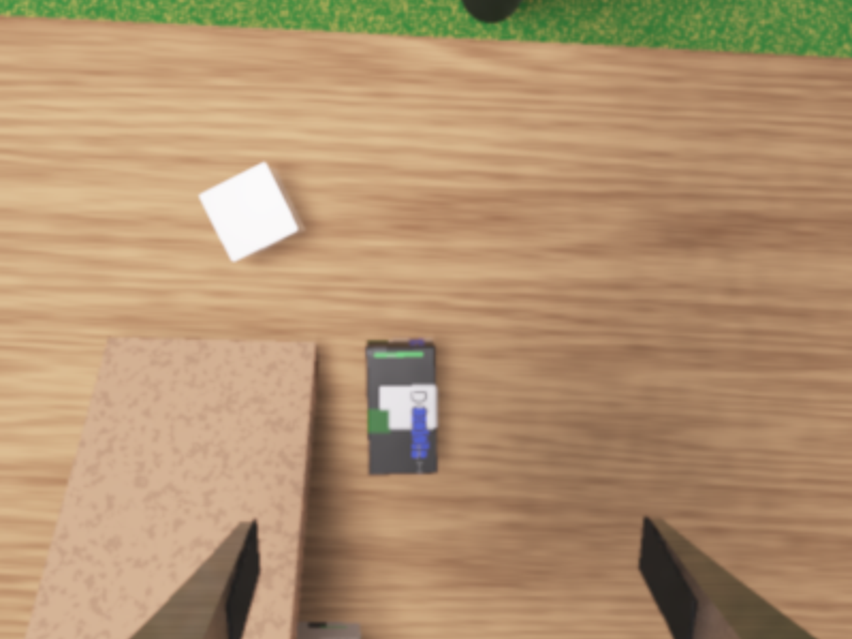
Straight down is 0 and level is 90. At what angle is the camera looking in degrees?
approximately 7°
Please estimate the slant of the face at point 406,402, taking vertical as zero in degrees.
approximately 90°
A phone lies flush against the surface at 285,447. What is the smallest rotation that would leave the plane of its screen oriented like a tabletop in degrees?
approximately 40°
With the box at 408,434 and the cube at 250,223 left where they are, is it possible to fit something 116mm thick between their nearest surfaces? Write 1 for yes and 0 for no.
0
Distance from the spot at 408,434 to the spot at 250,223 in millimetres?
approximately 108mm
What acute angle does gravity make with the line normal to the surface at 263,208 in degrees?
approximately 0°
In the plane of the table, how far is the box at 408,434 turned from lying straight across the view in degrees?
approximately 89°
